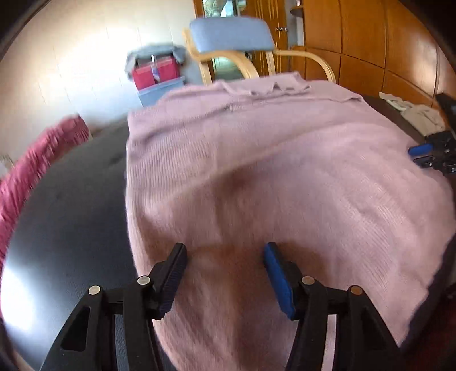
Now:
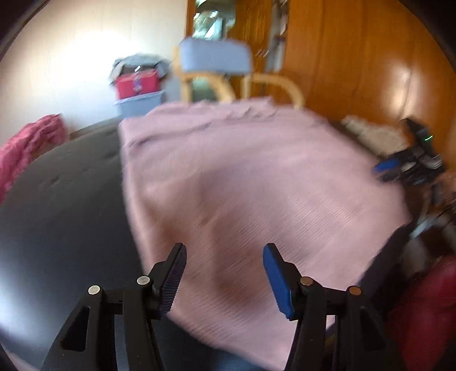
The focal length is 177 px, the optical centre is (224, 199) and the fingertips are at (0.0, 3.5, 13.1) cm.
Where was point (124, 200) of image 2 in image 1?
[127, 212]
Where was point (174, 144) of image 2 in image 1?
[186, 137]
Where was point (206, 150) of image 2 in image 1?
[224, 139]
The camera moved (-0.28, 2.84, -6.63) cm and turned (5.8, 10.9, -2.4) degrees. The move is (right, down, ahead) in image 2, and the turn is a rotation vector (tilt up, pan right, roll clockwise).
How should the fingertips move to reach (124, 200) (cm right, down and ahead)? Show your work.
Match in image 1: (127, 212)
Lens distortion: significant, but it mostly cancels in the depth
With the camera's turn undone = (127, 212) rotated by (-5.8, -10.9, 2.4) degrees = (75, 228)
Shift in x = 75 - 124 = -49 px
Pixels from centre = 75 - 224 = -149 px
Depth = (focal length * move right - pixels from centre * move ahead) / shift = (177 * (-0.28) - (-149) * (-6.63)) / (-49) = (-49.56 - 987.87) / (-49) = -1037.43 / (-49) = 21.2 cm
Right of the camera: about -13.4 cm
Down from the camera: about 0.2 cm
Offset = (right, down, depth) - fingertips = (-13.4, 0.2, 21.2) - (0.0, 3.5, 13.1) = (-13.4, -3.3, 8.1) cm
Between the fingers? no
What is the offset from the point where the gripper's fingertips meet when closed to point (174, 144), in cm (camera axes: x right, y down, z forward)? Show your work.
Match in image 1: (186, 137)
Lens distortion: too large to triangulate
Estimated depth: about 30.5 cm
Right of the camera: about -9.0 cm
Down from the camera: about -10.0 cm
Offset = (right, down, depth) - fingertips = (-9.0, -10.0, 30.5) - (0.0, 3.5, 13.1) = (-9.0, -13.5, 17.4) cm
Between the fingers? no
